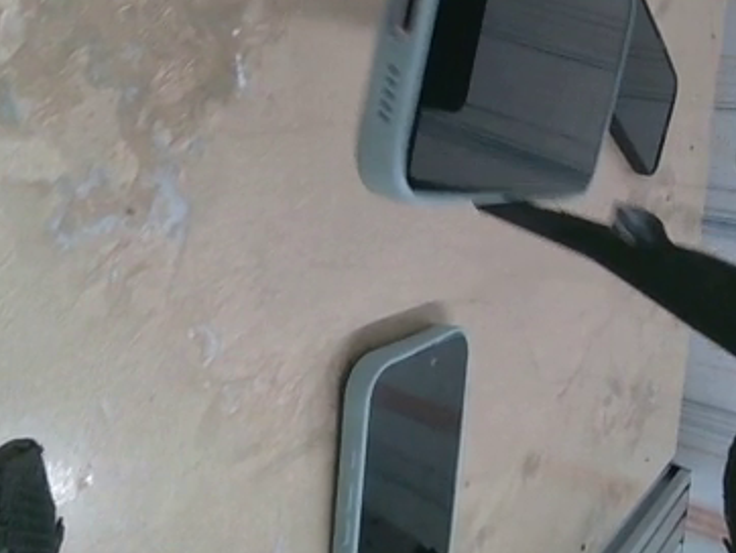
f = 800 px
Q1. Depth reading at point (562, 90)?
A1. 20.9 centimeters

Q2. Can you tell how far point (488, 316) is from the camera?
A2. 37.8 centimeters

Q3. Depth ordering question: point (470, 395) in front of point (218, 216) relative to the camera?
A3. no

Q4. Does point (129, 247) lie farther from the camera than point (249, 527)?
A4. no

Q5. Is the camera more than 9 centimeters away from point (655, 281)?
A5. yes

